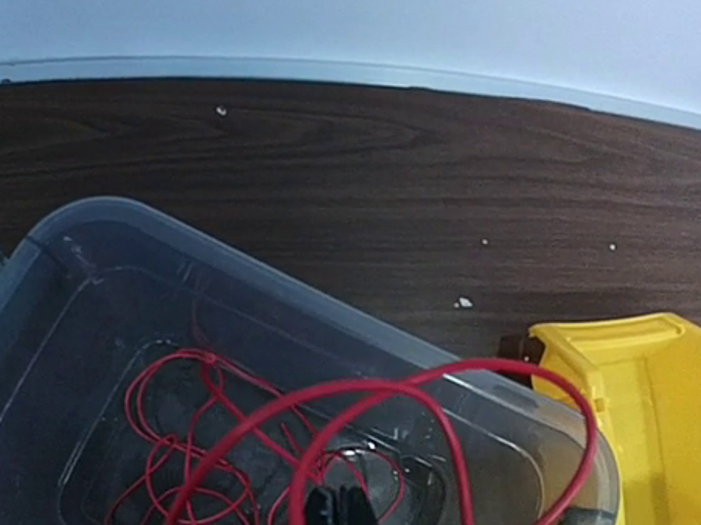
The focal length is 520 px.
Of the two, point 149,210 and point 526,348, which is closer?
point 149,210

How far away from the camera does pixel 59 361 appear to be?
0.674ft

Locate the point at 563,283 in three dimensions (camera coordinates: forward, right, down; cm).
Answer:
(35.0, 15.1, 1.6)

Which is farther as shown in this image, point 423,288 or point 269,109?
point 269,109

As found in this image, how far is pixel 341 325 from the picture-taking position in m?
0.179

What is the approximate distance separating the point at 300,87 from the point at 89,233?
23.9 cm

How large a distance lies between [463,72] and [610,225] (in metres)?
0.178

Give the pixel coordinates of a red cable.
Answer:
(529, 372)

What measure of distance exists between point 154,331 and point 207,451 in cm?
7.2

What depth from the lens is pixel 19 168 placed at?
31.4 centimetres

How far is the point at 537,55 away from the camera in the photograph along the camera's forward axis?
405 millimetres

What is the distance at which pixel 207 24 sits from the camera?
0.358 meters

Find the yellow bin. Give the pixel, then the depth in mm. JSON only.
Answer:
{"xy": [669, 449], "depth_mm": 302}

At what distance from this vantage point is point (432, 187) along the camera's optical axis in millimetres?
361

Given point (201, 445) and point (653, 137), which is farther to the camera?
point (653, 137)

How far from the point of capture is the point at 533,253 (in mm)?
356

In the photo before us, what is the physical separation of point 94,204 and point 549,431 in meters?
0.187

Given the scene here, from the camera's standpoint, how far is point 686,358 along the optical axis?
0.295m

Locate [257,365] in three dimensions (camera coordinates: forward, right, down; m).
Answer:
(0.252, -0.046, 0.051)
